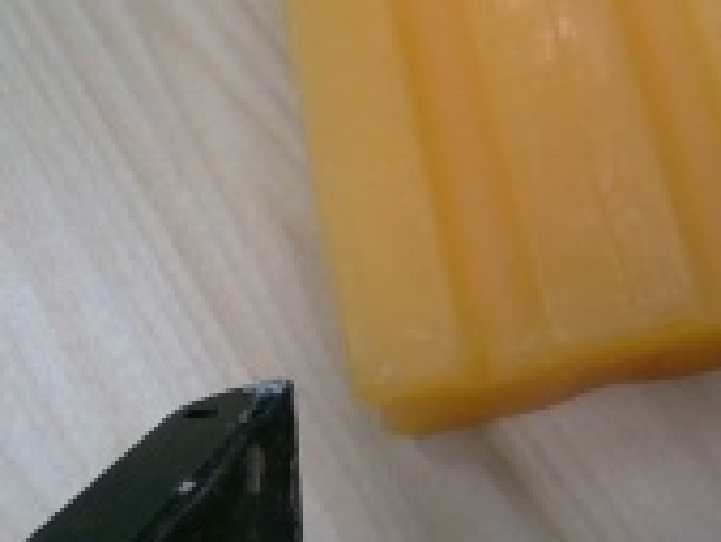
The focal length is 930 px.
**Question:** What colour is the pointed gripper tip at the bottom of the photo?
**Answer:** The gripper tip is black, with a few pale worn spots.

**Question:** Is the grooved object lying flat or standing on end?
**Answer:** It is lying flat on the surface.

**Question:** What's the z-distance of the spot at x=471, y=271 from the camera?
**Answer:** around 12.4 centimeters

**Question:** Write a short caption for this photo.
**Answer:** Gripper tip beside a ridged block

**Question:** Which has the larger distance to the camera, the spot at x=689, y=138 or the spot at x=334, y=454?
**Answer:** the spot at x=334, y=454

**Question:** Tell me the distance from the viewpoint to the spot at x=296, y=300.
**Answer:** around 15.9 centimeters

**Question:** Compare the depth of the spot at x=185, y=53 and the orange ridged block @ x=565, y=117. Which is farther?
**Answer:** the spot at x=185, y=53

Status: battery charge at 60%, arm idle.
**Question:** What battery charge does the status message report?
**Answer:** The battery charge is reported as 60%.

